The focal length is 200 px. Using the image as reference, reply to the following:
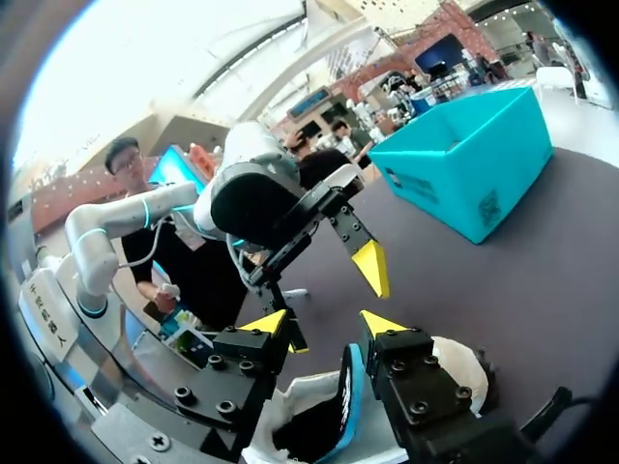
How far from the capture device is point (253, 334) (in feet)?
0.267

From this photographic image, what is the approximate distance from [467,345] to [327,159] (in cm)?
165.1

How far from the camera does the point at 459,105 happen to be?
1.186ft

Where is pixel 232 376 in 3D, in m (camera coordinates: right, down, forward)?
(-0.035, 0.053, 0.058)

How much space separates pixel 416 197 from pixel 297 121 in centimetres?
709.7

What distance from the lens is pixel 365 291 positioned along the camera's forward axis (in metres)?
0.337

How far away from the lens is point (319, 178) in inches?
65.40

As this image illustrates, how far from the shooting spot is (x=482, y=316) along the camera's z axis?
161mm

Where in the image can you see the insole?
[347, 391]

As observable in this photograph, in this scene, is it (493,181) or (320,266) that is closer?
(493,181)

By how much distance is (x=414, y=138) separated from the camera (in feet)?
1.633

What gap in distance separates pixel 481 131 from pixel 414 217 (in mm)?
248

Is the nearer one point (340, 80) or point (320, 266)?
point (320, 266)

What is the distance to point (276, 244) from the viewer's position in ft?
0.679

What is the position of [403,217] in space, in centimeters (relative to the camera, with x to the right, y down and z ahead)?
(17.7, -4.4, 42.7)

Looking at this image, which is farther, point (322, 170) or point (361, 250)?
point (322, 170)

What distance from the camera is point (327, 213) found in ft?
0.577

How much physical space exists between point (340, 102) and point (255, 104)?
9.609ft
